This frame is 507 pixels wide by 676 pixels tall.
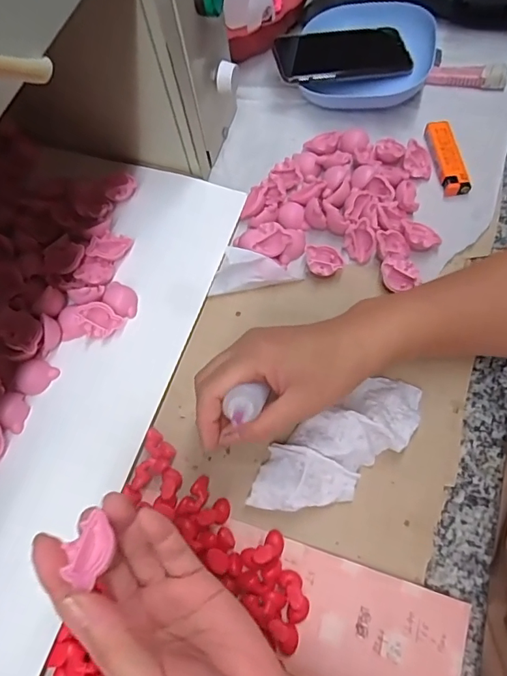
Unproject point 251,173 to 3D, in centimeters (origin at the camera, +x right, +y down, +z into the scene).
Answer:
(-0.2, -16.3, 46.6)

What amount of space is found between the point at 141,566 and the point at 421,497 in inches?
7.84

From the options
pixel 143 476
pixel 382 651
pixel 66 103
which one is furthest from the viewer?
pixel 66 103

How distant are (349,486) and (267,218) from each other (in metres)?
0.234

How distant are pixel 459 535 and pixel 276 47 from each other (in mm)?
485

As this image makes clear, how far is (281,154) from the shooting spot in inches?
18.77

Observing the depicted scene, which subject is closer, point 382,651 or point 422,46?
point 382,651

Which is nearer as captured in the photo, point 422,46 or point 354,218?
point 354,218

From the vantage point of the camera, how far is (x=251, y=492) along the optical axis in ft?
1.098

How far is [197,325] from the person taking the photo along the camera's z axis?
40.9 centimetres

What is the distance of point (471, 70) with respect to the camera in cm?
47.8

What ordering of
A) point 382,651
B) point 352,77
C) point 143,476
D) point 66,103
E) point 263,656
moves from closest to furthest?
point 263,656
point 382,651
point 143,476
point 66,103
point 352,77

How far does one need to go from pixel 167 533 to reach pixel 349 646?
0.153 metres

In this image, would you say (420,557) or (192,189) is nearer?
(420,557)

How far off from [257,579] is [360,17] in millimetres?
545

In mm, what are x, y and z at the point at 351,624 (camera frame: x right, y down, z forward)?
(64, 188, 308)

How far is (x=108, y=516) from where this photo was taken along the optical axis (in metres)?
0.243

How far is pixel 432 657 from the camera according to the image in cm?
29.9

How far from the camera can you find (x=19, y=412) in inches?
14.48

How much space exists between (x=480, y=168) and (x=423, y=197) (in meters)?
0.062

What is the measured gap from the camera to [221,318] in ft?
1.340

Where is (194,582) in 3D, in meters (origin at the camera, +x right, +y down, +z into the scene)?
(-0.033, 0.135, 0.260)

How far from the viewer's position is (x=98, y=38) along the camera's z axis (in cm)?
35.2
